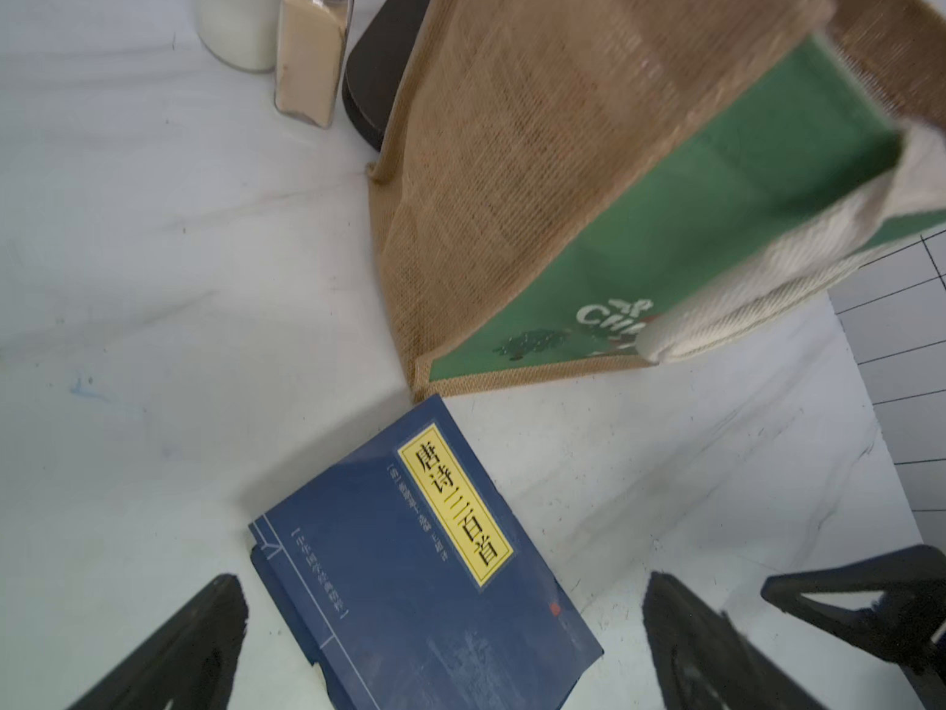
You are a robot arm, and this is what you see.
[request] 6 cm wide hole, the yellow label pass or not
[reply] yes
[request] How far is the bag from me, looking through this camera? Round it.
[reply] From where the picture was taken, the bag is about 12 cm away.
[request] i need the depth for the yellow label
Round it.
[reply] Judging by eye, the yellow label is 25 cm from the camera.
